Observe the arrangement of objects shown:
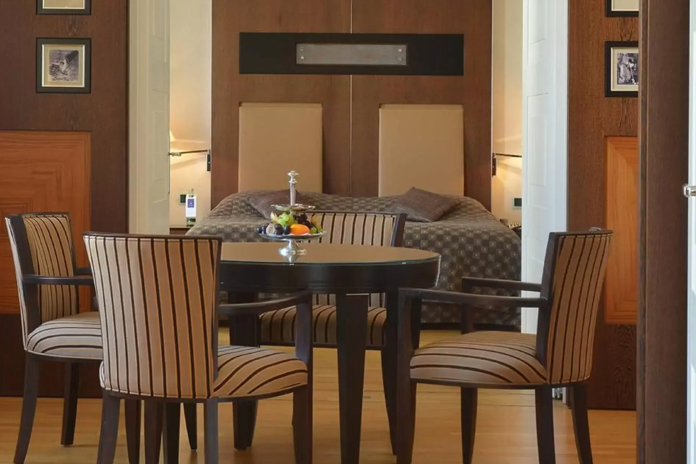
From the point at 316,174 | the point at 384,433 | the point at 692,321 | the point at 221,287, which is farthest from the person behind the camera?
the point at 316,174

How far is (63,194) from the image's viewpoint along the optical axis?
506 centimetres

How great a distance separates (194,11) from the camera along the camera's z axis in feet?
26.9

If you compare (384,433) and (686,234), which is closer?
(686,234)

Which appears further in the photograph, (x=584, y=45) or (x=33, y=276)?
(x=584, y=45)

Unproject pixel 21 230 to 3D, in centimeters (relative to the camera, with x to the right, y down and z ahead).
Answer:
(-116, 0, 391)

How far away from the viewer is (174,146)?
324 inches

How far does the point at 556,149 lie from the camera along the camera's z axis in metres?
5.20

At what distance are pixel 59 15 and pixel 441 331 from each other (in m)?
3.27

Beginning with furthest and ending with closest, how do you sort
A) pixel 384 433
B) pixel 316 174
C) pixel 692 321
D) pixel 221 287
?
pixel 316 174 > pixel 384 433 > pixel 221 287 > pixel 692 321

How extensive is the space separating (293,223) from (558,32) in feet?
5.76

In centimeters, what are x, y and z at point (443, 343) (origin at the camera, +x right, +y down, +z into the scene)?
(31, 37, 373)

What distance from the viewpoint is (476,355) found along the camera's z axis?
11.7ft

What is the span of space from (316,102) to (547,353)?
490cm

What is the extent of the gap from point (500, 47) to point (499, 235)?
6.89 ft

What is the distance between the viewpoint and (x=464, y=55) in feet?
26.9

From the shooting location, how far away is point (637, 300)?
107 inches

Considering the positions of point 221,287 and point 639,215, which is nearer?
point 639,215

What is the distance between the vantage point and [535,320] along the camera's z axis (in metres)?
5.61

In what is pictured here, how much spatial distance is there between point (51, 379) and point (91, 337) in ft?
4.75

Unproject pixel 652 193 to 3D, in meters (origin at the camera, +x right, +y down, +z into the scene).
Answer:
(0.63, -0.08, 2.34)

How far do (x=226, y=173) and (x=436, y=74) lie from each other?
1.71 metres

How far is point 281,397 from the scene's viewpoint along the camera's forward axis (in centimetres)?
524
